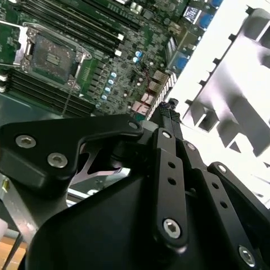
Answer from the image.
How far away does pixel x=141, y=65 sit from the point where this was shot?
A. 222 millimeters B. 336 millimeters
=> B
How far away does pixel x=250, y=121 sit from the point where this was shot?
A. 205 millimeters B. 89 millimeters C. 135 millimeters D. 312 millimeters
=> D
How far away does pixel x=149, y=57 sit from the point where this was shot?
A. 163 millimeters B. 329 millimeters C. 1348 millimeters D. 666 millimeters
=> B
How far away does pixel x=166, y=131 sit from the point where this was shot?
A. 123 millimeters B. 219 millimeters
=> A
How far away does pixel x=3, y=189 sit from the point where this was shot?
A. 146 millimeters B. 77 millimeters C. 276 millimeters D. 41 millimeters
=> B
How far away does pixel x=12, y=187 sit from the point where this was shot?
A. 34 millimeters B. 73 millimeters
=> B
